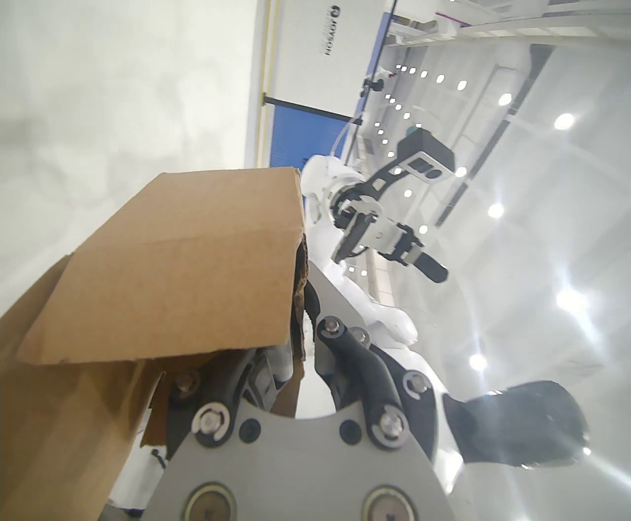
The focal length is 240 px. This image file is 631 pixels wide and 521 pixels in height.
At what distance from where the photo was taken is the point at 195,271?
0.07 metres

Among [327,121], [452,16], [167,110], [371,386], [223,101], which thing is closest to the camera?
[371,386]

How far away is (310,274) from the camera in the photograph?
119mm

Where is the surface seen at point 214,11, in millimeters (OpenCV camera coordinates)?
(-130, -377, 322)

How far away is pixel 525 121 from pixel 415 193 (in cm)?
258.7

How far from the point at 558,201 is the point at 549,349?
2209 millimetres

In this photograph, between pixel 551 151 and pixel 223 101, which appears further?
pixel 551 151

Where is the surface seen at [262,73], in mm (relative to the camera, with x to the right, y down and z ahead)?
(-414, -2054, 2452)

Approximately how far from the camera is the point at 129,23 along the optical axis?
0.648ft

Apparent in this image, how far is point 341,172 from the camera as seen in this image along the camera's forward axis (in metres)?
0.37

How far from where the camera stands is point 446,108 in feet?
17.10

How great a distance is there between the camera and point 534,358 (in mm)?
3254

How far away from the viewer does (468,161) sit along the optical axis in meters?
4.74

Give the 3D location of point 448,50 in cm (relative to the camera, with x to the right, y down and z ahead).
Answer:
(352.2, -512.2, 521.3)

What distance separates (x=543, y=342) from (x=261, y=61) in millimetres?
5159

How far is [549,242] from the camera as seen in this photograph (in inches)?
132.75

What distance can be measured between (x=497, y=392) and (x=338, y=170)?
60.9 cm

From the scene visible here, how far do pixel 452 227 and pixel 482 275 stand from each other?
1.28 m

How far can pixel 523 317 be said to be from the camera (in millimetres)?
3543

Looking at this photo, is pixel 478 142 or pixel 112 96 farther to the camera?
pixel 478 142

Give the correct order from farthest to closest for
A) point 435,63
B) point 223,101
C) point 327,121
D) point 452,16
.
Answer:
1. point 435,63
2. point 452,16
3. point 327,121
4. point 223,101

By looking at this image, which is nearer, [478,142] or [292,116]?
[292,116]

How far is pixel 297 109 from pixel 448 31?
13.933 ft
